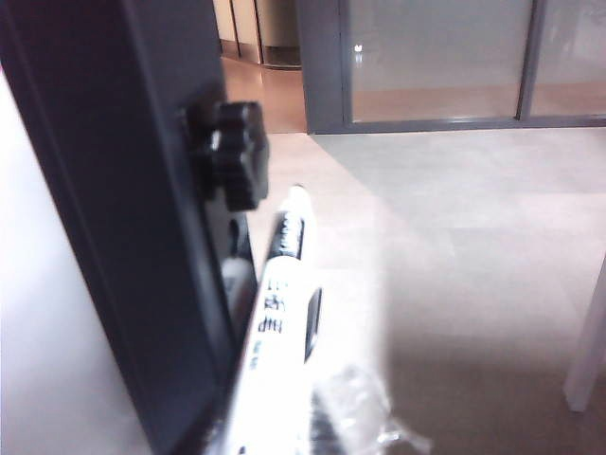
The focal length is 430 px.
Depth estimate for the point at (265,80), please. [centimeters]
284.1 centimeters
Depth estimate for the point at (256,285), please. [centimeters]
12.3 centimeters
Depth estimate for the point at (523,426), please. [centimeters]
100.3 centimeters
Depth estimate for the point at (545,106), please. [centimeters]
255.0 centimeters
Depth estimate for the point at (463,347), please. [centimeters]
120.8 centimeters
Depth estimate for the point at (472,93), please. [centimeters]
257.2 centimeters
